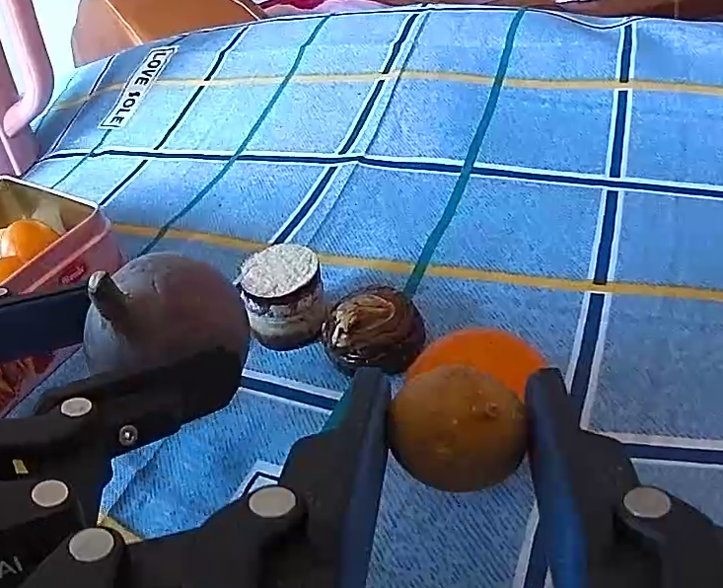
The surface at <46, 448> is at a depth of 0.105m.
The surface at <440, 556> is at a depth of 0.159m.
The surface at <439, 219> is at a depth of 0.289m.
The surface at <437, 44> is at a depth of 0.380m.
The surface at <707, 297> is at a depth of 0.211m.
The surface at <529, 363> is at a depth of 0.170m.
